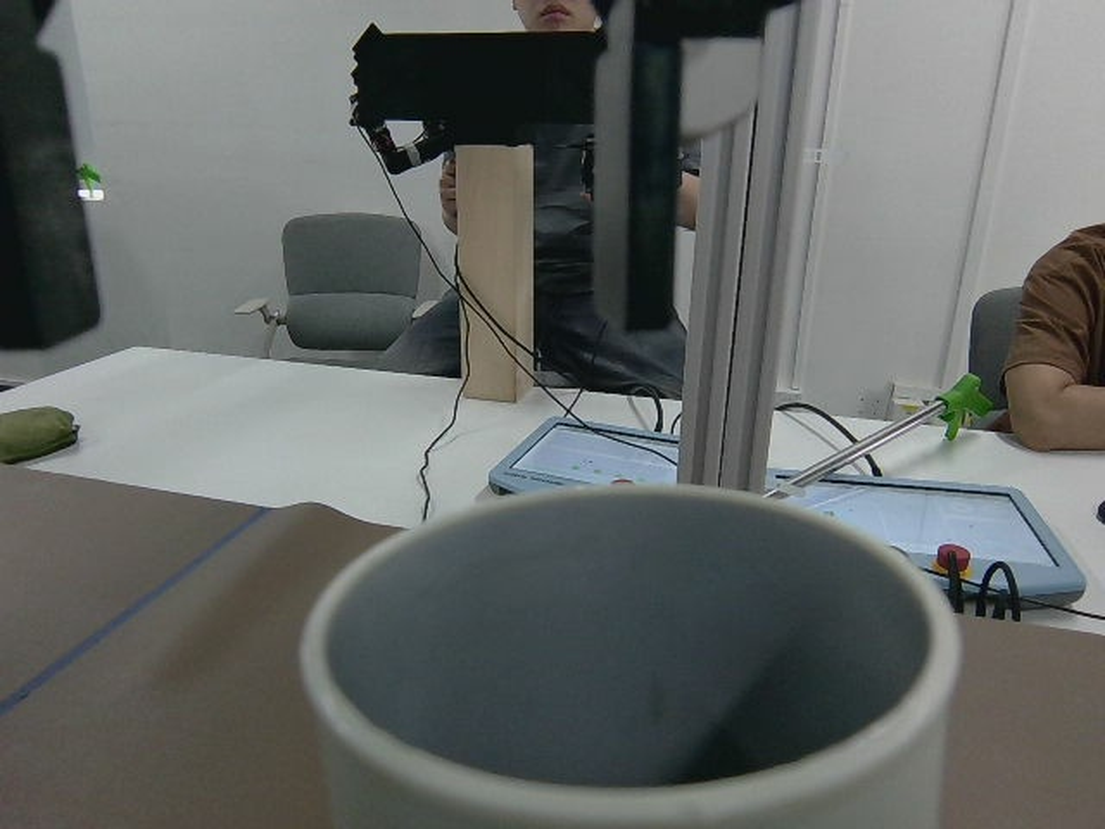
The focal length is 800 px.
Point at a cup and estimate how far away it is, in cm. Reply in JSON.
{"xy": [618, 657], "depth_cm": 14.5}
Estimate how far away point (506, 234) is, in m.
1.197
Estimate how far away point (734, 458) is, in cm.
55.7
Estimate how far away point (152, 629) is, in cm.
55.3
